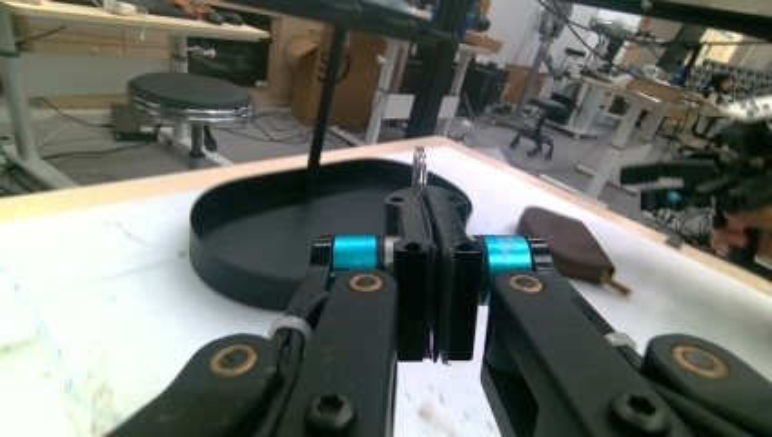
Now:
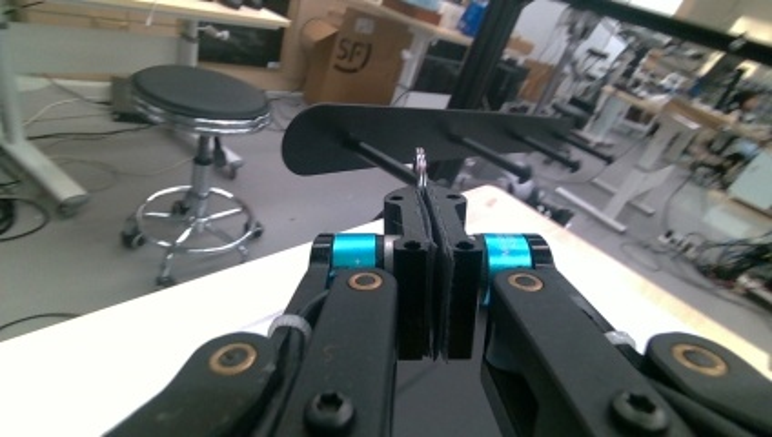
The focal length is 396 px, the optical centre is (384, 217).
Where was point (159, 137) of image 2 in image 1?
[157, 151]
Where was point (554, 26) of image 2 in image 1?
[527, 27]
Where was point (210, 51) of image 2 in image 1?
[200, 74]
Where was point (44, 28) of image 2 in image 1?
[51, 55]
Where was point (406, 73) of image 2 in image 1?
[384, 77]
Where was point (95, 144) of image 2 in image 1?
[100, 160]
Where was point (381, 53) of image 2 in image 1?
[360, 63]
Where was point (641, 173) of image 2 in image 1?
[616, 152]
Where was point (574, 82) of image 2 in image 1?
[556, 81]
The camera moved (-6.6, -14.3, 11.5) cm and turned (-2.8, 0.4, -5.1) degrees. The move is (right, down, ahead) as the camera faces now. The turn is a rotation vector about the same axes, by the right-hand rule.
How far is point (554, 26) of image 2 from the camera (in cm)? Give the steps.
In image 1: (527, 27)
Lens distortion: small
Corrected for the turn = (527, 27) rotated by (2.8, -0.4, 5.1) degrees = (545, 17)
Disparity in x = 545 - 554 = -9 px, too small to triangulate
Depth ≈ 370.8 cm
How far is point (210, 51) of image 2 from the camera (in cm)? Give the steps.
In image 1: (200, 74)
Lens distortion: small
Corrected for the turn = (200, 74) rotated by (2.8, -0.4, 5.1) degrees = (208, 35)
Disparity in y = 35 - 51 = -16 px
Pixels from centre = 35 - 217 = -182 px
Depth = (focal length × move down - pixels from centre × move ahead) / disparity = (396 × (-14.3) - (-182) × 11.5) / (-16) = (-5662.8 - (-2093)) / (-16) = -3569.8 / (-16) = 223.1 cm
